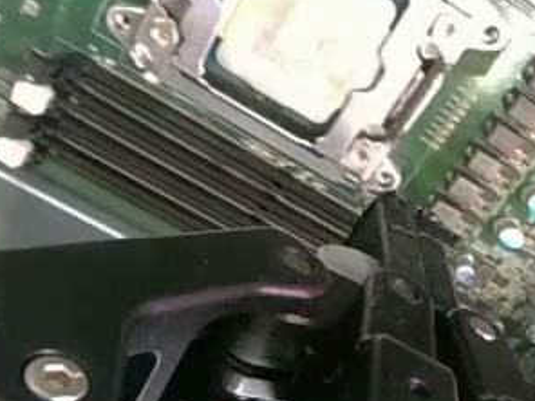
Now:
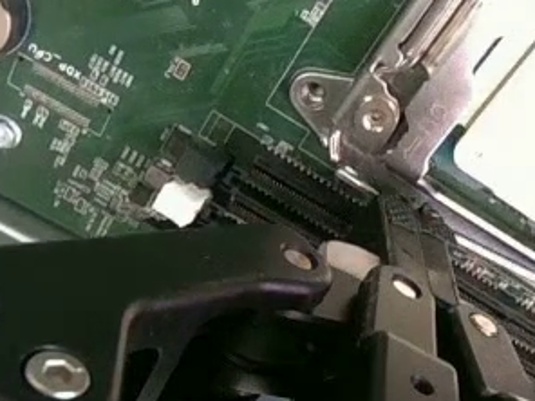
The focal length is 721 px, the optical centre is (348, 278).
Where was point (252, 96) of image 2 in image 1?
[82, 25]
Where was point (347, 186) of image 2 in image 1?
[154, 87]
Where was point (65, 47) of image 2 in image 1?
out of view
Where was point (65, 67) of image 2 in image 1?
out of view
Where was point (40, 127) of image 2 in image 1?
out of view
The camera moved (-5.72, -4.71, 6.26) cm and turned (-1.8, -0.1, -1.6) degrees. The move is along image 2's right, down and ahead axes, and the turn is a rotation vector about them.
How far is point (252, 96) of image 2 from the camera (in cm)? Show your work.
Same point in image 1: (82, 25)
Lens distortion: small
With the camera's turn undone = (82, 25) rotated by (1.8, 0.1, 1.6) degrees = (88, -8)
Shift in x = 88 - 252 = -164 px
Pixels from centre = 88 - 348 = -260 px
Depth = (focal length * move right - pixels from centre * move ahead) / shift = (721 * (-5.72) - (-260) * 6.26) / (-164) = (-4124.12 - (-1627.6)) / (-164) = -2496.52 / (-164) = 15.2 cm
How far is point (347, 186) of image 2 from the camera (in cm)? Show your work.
Same point in image 1: (154, 87)
Lens distortion: small
With the camera's turn undone = (154, 87) rotated by (1.8, 0.1, 1.6) degrees = (159, 57)
Shift in x = 159 - 347 = -188 px
Pixels from centre = 159 - 348 = -189 px
Depth = (focal length * move right - pixels from centre * move ahead) / shift = (721 * (-5.72) - (-189) * 6.26) / (-188) = (-4124.12 - (-1183.14)) / (-188) = -2940.98 / (-188) = 15.6 cm
